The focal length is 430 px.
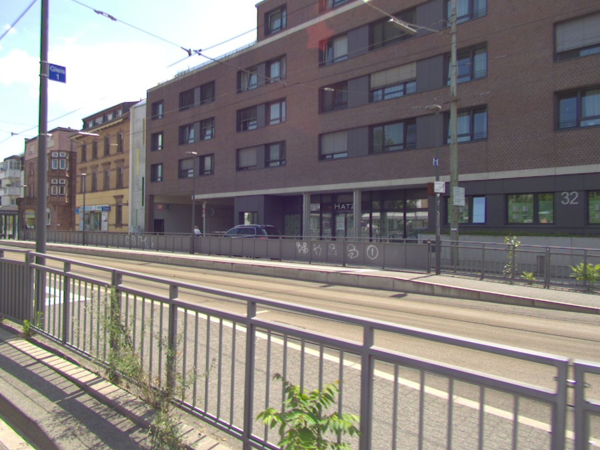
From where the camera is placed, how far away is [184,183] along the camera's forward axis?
36115 mm

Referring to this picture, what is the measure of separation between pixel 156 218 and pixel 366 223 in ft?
73.4

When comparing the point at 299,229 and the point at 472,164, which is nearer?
the point at 472,164

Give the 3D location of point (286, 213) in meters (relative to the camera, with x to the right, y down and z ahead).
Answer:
(-1.03, -0.81, 31.45)

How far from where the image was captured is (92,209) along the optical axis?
47592 mm

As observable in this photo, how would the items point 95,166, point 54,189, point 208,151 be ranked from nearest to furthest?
point 208,151 → point 95,166 → point 54,189

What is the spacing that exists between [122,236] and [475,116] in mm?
34755

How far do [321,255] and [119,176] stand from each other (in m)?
35.8

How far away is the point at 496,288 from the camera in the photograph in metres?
9.92

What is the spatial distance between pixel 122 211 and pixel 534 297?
41205mm

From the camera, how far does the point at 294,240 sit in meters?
16.0

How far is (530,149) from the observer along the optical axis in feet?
65.4

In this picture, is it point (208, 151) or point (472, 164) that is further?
point (208, 151)

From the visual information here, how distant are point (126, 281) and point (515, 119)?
704 inches

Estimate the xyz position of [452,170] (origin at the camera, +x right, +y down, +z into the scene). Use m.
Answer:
(6.34, -2.23, 18.75)

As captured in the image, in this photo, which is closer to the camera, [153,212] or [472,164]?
[472,164]

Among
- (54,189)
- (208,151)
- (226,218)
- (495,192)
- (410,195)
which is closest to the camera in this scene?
(495,192)

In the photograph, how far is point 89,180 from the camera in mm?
48276

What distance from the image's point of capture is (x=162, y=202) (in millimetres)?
40877

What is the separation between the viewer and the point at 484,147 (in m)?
21.1

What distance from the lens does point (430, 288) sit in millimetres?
10430

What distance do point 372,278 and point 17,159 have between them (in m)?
71.6

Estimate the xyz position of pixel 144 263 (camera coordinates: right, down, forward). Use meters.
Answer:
(-6.85, 1.65, 18.24)
